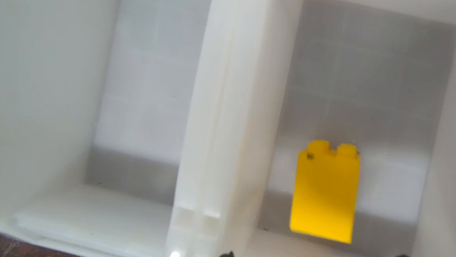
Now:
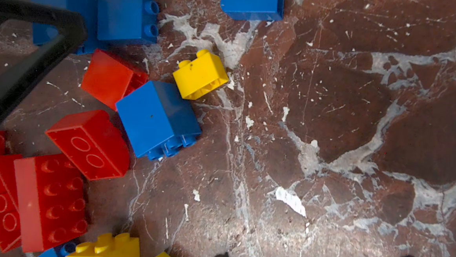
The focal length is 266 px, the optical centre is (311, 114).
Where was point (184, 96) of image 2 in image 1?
out of view
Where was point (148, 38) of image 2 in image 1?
out of view
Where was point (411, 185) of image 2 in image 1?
out of view
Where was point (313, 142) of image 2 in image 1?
out of view
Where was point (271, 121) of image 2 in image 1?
out of view
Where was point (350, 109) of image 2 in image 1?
out of view
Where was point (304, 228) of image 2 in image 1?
out of view
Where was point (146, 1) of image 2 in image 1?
out of view
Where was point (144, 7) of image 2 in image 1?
out of view
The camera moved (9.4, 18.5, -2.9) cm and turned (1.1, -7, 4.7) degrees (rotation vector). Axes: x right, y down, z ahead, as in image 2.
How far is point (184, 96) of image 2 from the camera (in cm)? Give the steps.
Same point in image 1: out of view, so can't triangulate
Depth: about 19.0 cm
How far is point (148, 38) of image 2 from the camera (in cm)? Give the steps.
Same point in image 1: out of view, so can't triangulate
Depth: about 20.3 cm
